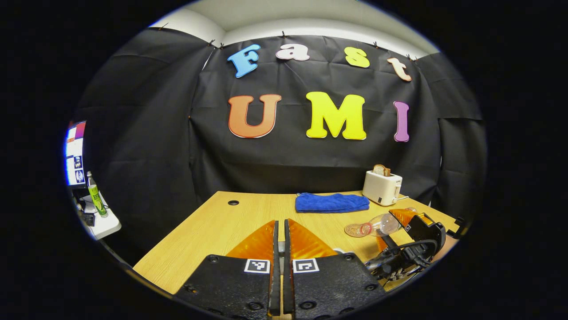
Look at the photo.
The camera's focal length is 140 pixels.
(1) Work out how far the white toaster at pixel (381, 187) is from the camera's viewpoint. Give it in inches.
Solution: 21.1 inches
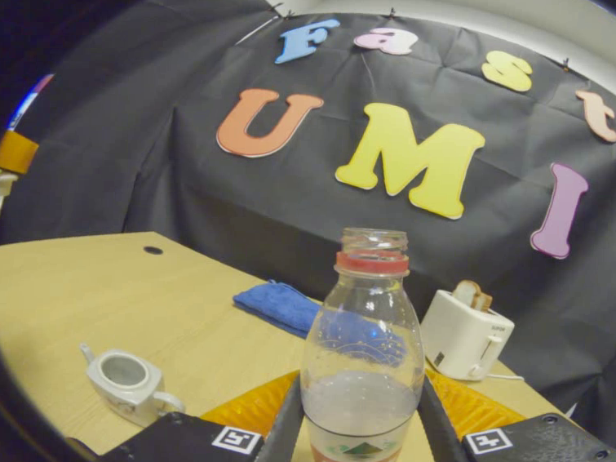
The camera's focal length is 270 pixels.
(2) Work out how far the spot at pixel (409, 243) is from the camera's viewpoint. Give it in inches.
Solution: 24.4 inches
